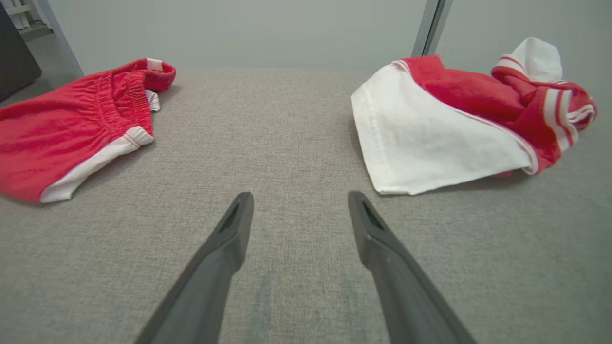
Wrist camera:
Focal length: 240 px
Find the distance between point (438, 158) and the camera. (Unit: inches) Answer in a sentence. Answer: Looking through the camera, point (438, 158) is about 7.2 inches away.
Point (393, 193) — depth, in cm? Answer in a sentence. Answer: Looking through the camera, point (393, 193) is about 18.3 centimeters away.
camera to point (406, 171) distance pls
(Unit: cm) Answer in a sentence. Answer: In camera coordinates, point (406, 171) has a depth of 18.6 centimeters.
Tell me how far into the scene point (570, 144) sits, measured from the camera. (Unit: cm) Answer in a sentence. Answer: The distance between the lens and point (570, 144) is 20.4 centimeters.
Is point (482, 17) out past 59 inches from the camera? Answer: No
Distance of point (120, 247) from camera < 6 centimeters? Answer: No
